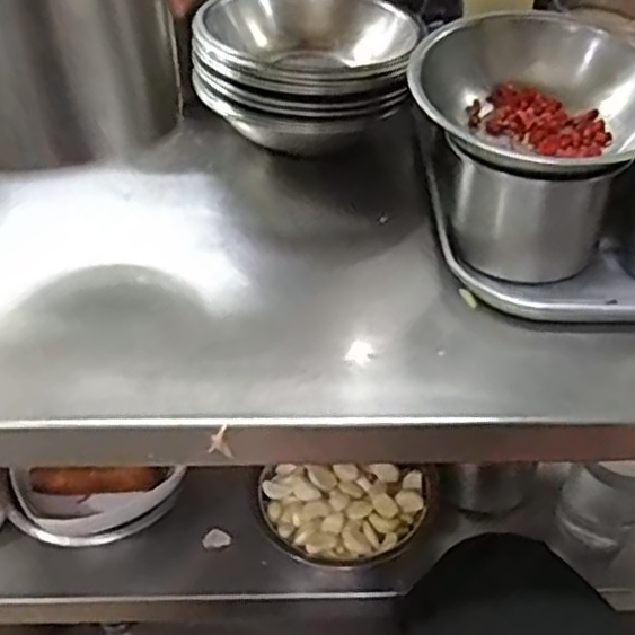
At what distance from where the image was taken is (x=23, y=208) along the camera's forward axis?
23.06 inches

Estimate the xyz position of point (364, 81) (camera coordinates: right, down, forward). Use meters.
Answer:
(0.035, -0.167, 0.560)

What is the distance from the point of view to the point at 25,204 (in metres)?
0.588

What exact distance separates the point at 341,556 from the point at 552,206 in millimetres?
356

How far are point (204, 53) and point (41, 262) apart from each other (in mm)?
190

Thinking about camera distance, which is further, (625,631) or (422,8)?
(422,8)

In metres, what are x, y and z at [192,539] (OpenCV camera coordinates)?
(-0.122, 0.218, 0.753)

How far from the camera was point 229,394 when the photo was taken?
1.445 feet

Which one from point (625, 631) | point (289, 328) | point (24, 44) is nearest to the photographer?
point (24, 44)

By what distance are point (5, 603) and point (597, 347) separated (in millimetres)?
582

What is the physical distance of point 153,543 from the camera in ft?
2.464

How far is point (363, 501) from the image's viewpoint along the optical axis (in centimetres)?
69.7

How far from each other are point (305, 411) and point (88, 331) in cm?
16.2

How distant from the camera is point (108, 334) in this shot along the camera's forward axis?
0.503 m

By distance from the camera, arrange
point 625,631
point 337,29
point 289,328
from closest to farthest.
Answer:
1. point 289,328
2. point 625,631
3. point 337,29

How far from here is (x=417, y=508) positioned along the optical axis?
0.690m

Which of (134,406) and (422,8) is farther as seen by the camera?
(422,8)

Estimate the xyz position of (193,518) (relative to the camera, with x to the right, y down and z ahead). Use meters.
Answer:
(-0.121, 0.197, 0.755)

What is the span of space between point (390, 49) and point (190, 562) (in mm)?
503

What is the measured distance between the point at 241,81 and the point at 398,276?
182 millimetres

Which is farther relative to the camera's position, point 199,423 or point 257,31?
point 257,31

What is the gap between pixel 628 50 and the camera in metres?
0.508

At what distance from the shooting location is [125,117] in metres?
0.455
